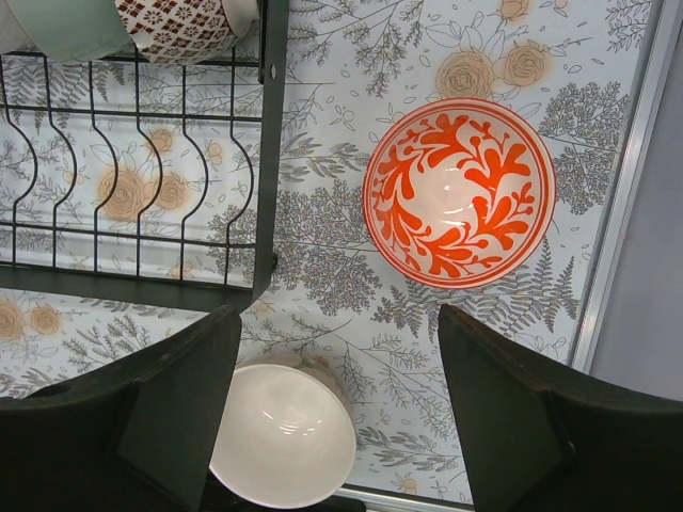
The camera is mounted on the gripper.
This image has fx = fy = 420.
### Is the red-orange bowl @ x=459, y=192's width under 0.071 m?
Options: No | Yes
No

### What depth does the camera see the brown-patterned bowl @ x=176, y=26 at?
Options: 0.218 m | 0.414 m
0.218 m

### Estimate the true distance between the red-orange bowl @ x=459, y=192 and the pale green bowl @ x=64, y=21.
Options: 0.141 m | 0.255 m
0.255 m

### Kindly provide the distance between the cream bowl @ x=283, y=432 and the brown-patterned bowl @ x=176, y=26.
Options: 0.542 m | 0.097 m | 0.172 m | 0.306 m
0.306 m

